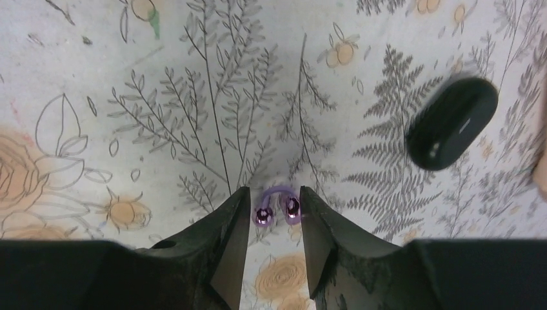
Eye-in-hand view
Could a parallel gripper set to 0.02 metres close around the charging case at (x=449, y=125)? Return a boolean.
False
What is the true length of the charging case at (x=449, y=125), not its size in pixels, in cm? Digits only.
6.5
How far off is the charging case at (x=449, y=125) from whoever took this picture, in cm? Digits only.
16.9
